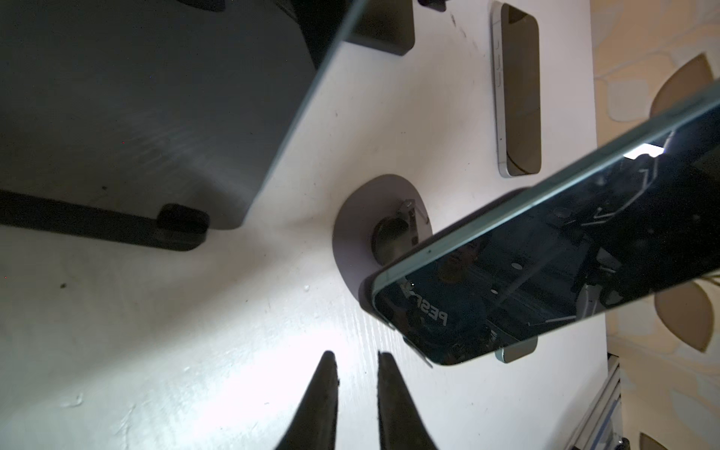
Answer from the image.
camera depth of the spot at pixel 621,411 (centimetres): 47.9
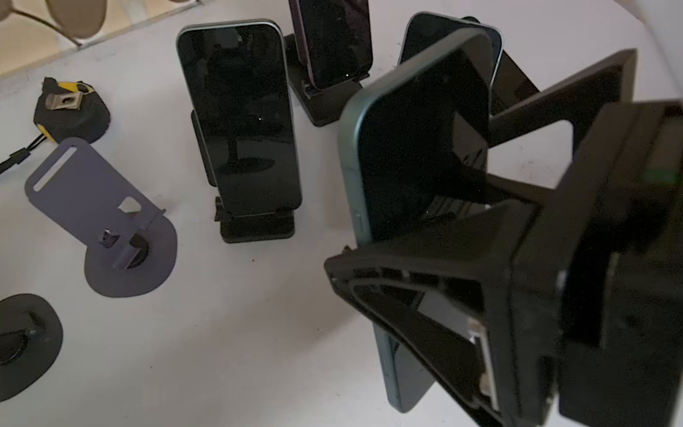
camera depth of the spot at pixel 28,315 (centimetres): 32.8
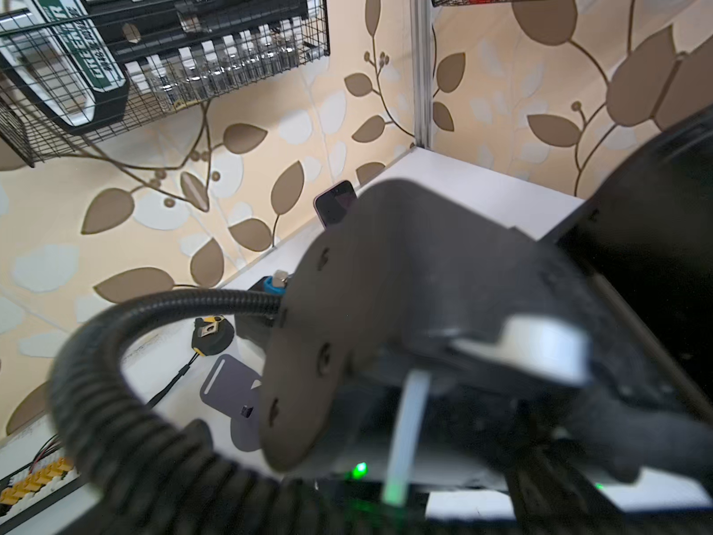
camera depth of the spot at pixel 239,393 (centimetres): 37.0
